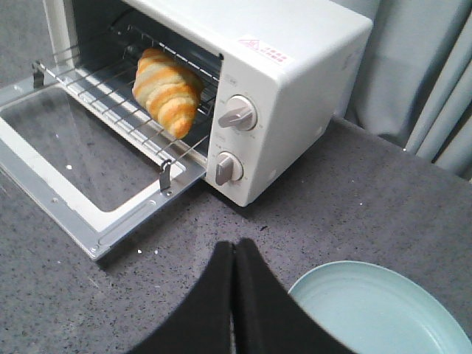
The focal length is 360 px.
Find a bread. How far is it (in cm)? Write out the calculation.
Location: (167, 88)
Edges: (150, 115), (182, 66)
Size in pixels = sqrt((182 - 150)^2 + (115 - 66)^2) = 59 px
Real size ≈ 7.3 cm
Depth = focal length * real size / size in pixels = 360 * 7.3 / 59 = 44.5 cm
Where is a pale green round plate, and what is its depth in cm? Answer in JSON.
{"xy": [371, 307], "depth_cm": 40.0}
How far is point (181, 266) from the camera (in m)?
0.396
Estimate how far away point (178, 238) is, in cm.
41.8
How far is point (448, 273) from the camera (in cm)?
45.8
